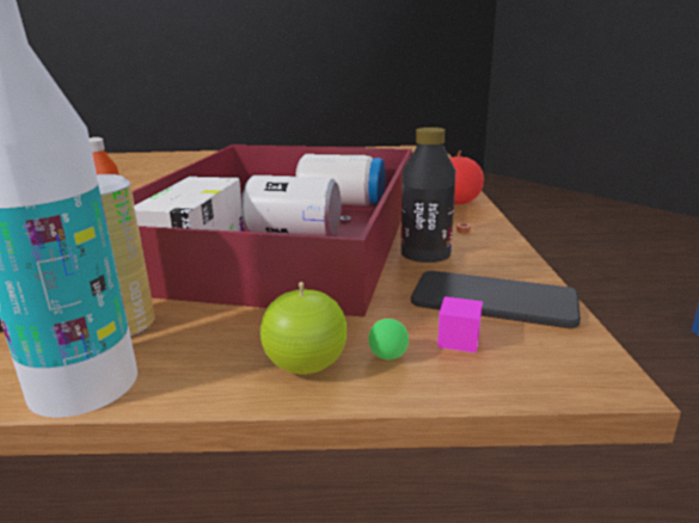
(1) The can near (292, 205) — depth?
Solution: 0.621 metres.
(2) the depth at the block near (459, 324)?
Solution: 0.416 metres.
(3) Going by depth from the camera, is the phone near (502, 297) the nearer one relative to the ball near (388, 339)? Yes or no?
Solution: No.
